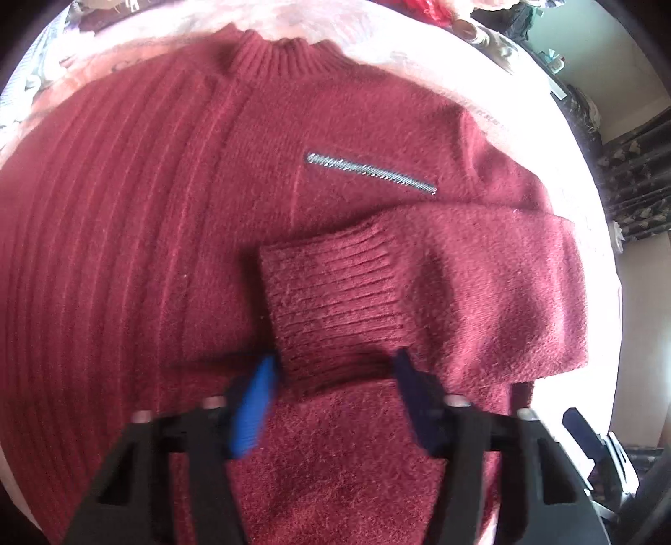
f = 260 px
What's the z-distance of point [408, 165] from the camera? In cm, please.
13.9
Tell me how far into the scene point [531, 293] sits, measured from the camera. In cm, please.
12.4
How far does the camera sit from point [473, 298]? In cm, please.
11.9
How far away from the viewer does point [381, 473] sit? In cm, please.
10.2
Estimate depth: point [334, 281]. In cm, please.
11.2
Find the distance between point [473, 336] and the camera. In cm, please.
11.8
